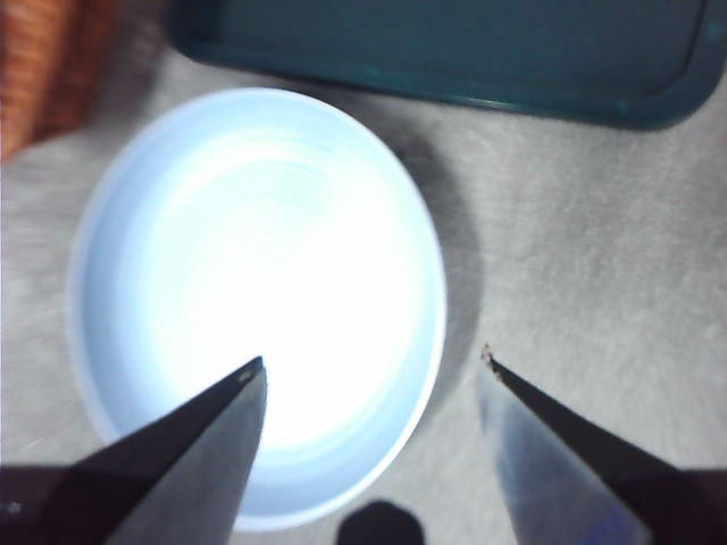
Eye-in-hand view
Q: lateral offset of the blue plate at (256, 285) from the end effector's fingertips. Looks like 2.3 inches left.
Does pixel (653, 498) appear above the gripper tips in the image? No.
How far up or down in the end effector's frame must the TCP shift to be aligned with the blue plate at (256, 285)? Go 1.2 inches down.
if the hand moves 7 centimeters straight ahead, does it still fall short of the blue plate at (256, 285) yes
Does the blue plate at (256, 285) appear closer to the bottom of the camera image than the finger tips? No.
